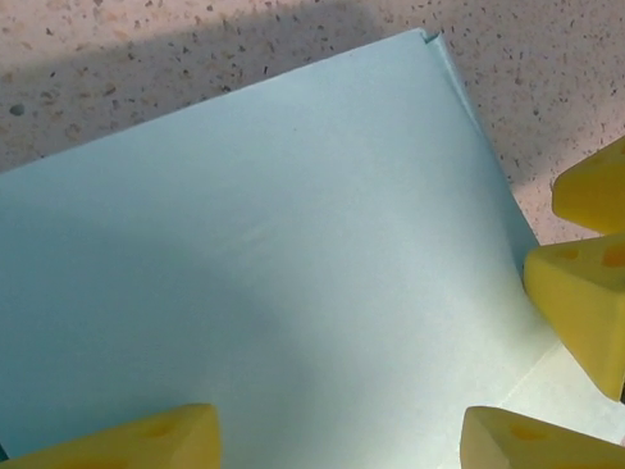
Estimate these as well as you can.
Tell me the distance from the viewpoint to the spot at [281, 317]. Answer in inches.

About 4.3 inches.

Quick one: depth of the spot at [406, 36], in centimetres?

About 14.8 centimetres.

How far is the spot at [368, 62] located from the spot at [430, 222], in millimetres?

About 47 millimetres.

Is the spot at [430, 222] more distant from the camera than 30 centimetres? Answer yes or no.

No.

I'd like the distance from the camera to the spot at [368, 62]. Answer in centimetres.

About 13.8 centimetres.

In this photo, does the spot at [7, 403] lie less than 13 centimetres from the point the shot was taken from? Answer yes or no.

Yes.

